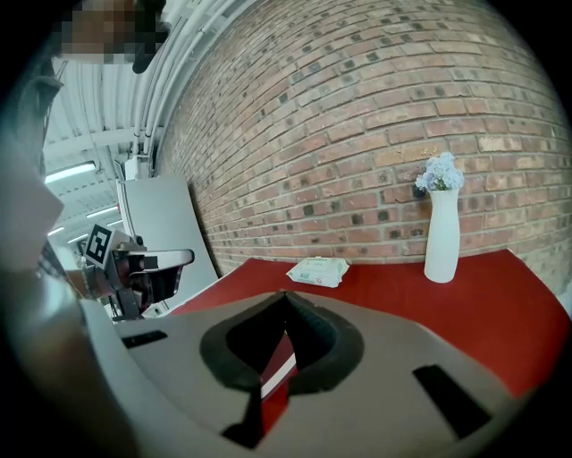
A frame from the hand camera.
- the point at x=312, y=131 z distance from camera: 40.8 centimetres
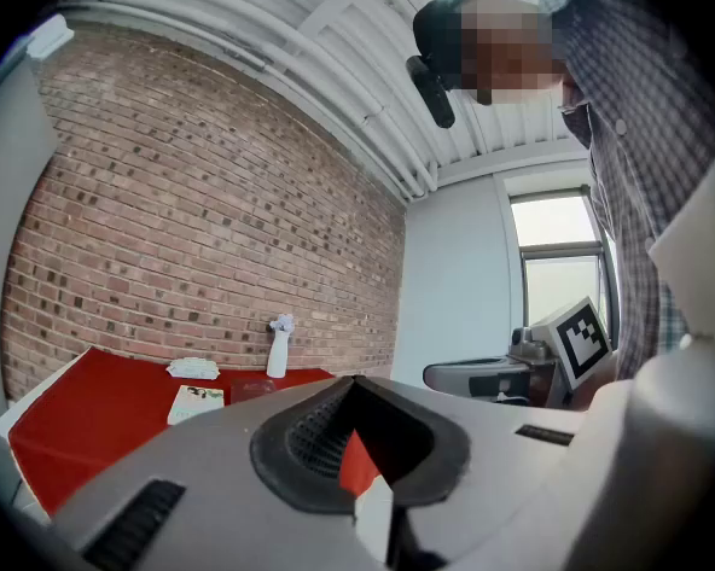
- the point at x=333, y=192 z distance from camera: 125.5 centimetres
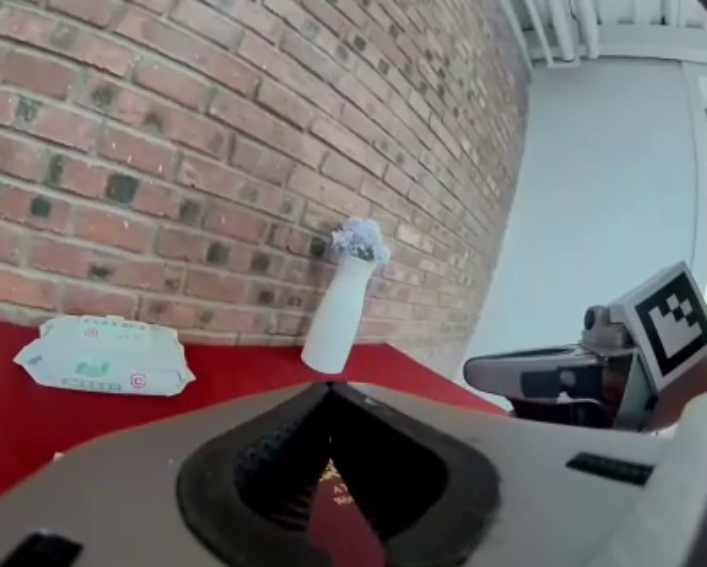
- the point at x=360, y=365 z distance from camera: 61.4 centimetres
